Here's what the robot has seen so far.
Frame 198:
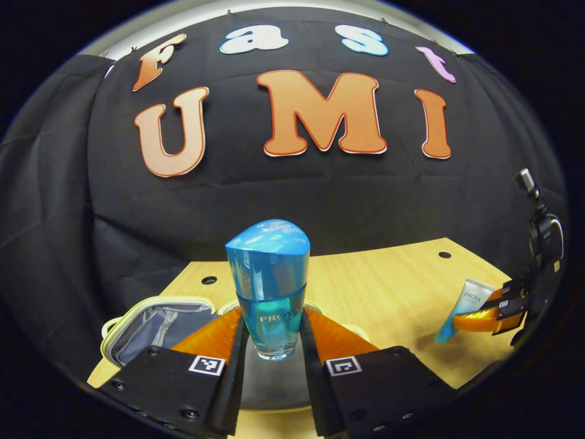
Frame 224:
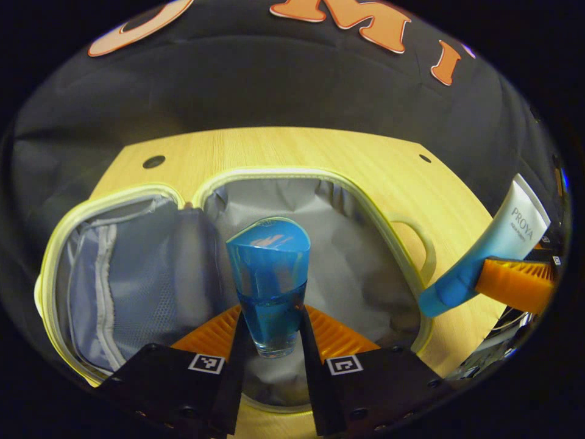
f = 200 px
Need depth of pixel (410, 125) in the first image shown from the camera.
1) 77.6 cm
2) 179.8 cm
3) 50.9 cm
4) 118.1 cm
3) 50.9 cm
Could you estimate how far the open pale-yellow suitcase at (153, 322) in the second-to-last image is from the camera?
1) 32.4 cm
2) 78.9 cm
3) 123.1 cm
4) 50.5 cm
1) 32.4 cm
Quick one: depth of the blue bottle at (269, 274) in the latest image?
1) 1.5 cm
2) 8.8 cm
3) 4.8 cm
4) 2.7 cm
2) 8.8 cm
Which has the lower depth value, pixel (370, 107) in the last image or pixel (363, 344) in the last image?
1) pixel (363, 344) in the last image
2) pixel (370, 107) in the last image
1) pixel (363, 344) in the last image
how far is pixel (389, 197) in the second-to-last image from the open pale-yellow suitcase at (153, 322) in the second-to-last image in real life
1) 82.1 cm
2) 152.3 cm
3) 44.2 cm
1) 82.1 cm
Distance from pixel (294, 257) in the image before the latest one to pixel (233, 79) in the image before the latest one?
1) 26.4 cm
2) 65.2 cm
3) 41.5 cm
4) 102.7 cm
2) 65.2 cm
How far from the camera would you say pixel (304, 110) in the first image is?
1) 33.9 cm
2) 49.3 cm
2) 49.3 cm
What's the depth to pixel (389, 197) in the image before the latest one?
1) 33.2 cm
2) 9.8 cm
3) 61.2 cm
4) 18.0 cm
3) 61.2 cm
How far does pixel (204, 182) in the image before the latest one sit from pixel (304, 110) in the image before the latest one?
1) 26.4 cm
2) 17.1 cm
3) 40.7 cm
3) 40.7 cm
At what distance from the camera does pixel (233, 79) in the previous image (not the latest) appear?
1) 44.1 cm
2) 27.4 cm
1) 44.1 cm
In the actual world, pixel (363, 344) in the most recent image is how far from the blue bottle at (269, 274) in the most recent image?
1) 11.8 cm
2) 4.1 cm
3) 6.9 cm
3) 6.9 cm
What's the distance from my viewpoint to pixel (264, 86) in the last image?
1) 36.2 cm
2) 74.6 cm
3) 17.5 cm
1) 36.2 cm
